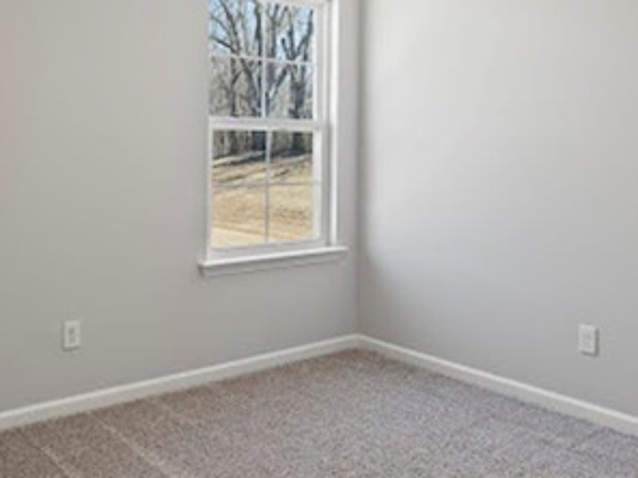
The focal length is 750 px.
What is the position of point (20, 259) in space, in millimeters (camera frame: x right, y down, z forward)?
(-1227, 72, 3201)

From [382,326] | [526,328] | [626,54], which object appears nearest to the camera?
[626,54]

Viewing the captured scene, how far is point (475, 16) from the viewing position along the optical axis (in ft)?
11.7

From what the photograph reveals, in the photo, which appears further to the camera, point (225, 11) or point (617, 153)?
point (225, 11)

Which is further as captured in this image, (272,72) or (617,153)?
(272,72)

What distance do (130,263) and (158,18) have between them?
44.8 inches

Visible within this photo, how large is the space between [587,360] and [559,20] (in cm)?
149

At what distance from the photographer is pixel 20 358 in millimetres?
3256

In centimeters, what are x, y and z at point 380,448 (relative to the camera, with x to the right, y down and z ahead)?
(24, 80, 303)

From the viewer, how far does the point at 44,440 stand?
312 centimetres

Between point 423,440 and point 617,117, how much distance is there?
154 cm

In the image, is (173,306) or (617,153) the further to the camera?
(173,306)

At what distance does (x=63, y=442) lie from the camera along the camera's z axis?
3096mm

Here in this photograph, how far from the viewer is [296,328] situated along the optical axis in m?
4.14

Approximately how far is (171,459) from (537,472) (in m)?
1.34

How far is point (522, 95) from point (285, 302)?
5.38 ft

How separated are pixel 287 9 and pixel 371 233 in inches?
52.4

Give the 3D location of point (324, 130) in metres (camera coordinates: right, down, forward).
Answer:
(0.03, -0.62, 4.22)

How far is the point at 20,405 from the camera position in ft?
10.8

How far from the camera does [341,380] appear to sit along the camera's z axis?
3.84 m

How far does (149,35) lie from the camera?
3.43 m

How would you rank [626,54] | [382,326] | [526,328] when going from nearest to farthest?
[626,54] → [526,328] → [382,326]

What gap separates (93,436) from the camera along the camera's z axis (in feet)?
10.3
